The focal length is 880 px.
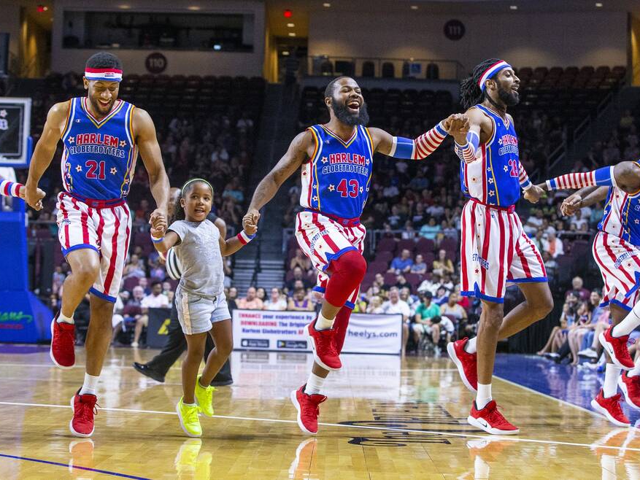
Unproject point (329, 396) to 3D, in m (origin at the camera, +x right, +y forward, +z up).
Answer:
(0.08, 7.78, -1.39)

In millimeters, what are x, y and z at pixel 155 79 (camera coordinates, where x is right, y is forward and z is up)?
(-5140, 27556, 5016)

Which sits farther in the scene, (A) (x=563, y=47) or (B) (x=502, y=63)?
(A) (x=563, y=47)

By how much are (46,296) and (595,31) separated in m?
19.5

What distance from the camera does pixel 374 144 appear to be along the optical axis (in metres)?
5.93

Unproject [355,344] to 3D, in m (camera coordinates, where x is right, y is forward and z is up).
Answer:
(0.63, 15.54, -1.86)

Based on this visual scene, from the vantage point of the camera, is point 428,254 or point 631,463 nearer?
point 631,463

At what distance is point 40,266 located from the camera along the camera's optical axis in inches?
719

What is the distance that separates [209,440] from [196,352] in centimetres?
62

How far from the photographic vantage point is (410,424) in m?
5.92

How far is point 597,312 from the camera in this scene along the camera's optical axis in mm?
13215

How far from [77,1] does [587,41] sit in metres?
16.7

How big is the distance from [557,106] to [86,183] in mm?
22135

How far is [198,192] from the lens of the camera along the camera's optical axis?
18.6 ft

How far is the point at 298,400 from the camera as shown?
18.4 ft

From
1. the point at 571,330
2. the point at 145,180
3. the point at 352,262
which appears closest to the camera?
the point at 352,262

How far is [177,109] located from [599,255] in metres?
21.0

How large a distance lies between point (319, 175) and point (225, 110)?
69.5 feet

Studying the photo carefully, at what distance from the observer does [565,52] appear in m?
28.3

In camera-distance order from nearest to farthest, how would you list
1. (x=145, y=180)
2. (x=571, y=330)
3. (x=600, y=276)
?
(x=571, y=330), (x=600, y=276), (x=145, y=180)

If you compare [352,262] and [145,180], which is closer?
[352,262]

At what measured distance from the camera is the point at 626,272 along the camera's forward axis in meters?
6.50

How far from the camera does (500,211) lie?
19.0 feet
